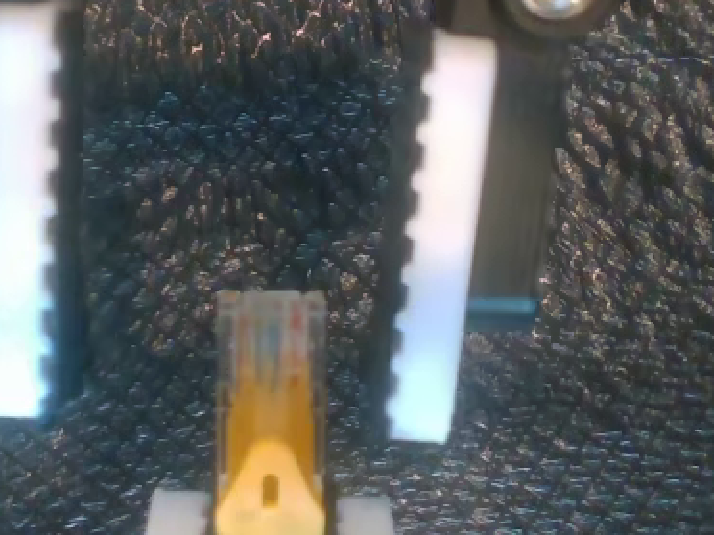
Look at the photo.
The distance between the camera and the point at <127, 516> comes out to 38.5 cm.
The distance between the camera and the point at <553, 282> comes out to 41.1 cm.
The plug at <267, 367> has a depth from the camera of 12.6 cm.
